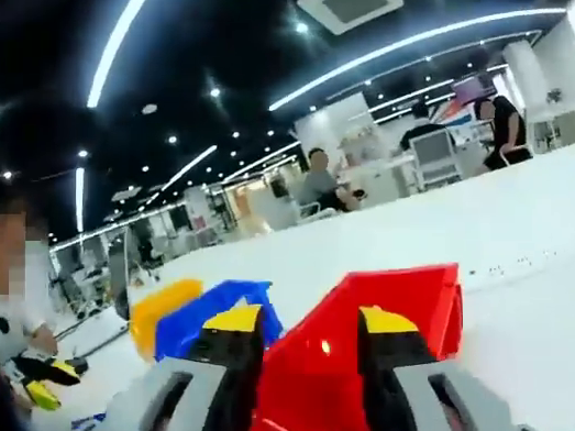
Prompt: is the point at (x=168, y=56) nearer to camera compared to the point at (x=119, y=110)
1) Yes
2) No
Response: 1) Yes

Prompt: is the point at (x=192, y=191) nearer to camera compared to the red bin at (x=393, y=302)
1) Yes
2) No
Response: 2) No

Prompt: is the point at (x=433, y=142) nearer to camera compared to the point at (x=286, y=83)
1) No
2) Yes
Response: 2) Yes

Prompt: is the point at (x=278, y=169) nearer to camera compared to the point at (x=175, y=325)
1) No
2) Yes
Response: 1) No

